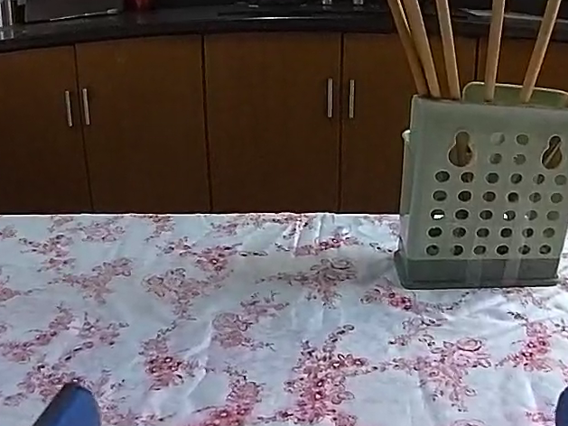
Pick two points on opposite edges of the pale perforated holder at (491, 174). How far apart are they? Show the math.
True size ≈ 15.6 cm
Edges: (488, 286), (503, 85)
Apparent size = √((503 − 488)² + (286 − 85)²) = 202 px
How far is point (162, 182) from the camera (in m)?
1.57
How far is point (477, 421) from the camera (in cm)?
28.0
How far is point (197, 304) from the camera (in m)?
0.38
